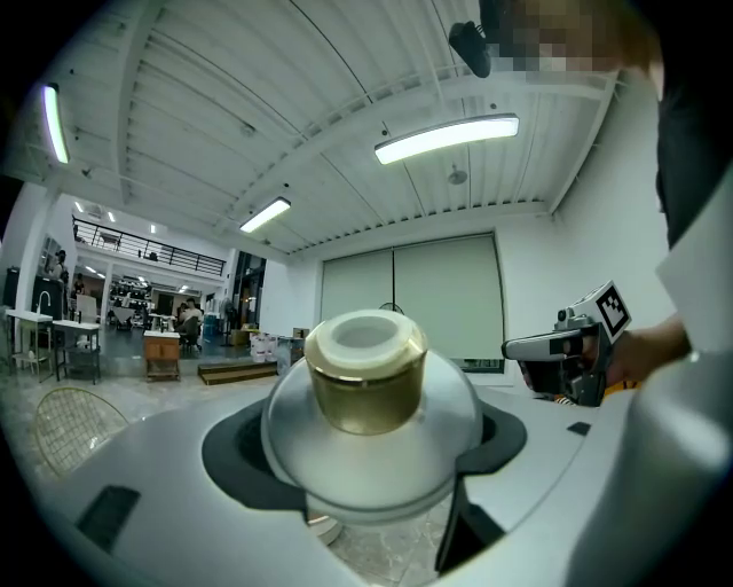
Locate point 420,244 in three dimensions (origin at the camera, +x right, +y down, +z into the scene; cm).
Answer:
(95.0, -91.6, 303.4)

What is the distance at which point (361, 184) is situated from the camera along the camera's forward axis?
6.721 ft

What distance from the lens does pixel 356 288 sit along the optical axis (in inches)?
140.09

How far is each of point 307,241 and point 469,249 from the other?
329.0 centimetres

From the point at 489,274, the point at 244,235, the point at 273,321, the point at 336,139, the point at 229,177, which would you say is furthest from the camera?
the point at 273,321

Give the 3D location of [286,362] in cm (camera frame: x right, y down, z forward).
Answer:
(-165.4, 137.5, 318.2)

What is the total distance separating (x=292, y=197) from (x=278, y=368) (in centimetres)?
327.3

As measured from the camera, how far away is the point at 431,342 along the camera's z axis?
2.702m

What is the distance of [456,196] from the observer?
2150mm

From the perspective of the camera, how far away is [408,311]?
2.970 metres

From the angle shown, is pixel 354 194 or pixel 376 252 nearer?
pixel 354 194

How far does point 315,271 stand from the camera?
3.924 m

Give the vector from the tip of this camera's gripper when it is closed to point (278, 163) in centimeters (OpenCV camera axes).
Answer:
(-103.7, -155.9, 146.3)

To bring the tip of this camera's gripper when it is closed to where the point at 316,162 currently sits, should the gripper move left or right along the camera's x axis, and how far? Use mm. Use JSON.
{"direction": "left", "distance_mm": 605}

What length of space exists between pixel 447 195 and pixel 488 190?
1.944ft

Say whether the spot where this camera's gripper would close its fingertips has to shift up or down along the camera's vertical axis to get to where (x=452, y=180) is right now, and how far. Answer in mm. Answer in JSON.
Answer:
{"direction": "up", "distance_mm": 1205}

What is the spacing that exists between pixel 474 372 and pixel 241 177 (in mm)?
4328

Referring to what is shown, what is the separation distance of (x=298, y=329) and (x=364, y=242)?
8.085 feet

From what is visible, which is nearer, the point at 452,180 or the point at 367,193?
the point at 452,180

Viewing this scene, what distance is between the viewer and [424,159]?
63.13 inches

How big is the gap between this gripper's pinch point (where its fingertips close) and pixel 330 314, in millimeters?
3795

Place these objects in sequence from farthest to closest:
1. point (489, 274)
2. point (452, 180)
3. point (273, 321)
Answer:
point (273, 321), point (489, 274), point (452, 180)

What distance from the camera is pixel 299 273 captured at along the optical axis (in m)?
4.186

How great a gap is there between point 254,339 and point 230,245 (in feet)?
7.177

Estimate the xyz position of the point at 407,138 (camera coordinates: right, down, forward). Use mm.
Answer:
(297, -1222, 1063)

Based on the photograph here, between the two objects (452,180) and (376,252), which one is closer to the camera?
(452,180)

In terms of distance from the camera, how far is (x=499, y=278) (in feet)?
7.588
